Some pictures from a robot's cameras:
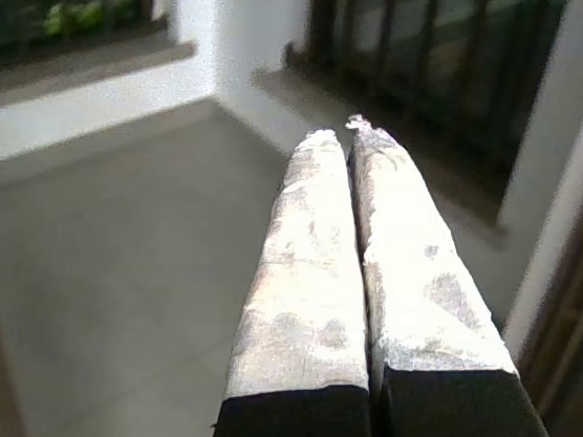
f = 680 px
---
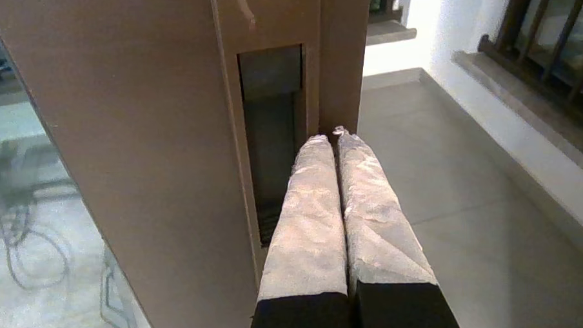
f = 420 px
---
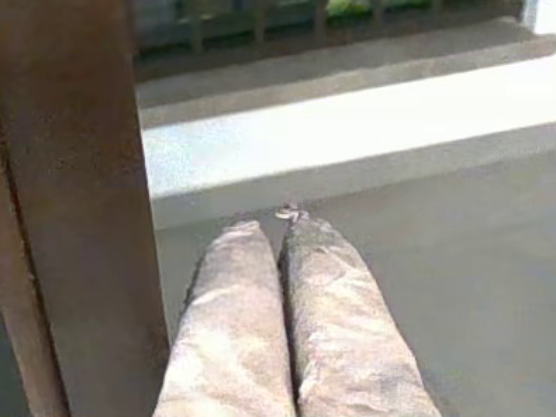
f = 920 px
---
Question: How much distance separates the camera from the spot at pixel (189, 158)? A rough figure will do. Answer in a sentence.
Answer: It's roughly 2.0 meters from the lens.

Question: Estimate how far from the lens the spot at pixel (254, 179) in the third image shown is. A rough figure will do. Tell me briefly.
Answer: 2.1 meters.

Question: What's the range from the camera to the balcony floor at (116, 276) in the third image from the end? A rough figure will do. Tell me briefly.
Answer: Looks like 1.8 meters.

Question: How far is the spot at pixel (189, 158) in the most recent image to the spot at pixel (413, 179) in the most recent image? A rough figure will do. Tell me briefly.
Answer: ~0.5 meters

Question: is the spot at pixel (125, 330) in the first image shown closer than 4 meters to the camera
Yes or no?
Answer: yes

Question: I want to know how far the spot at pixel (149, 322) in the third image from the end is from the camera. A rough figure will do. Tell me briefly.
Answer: 1.7 meters or so.

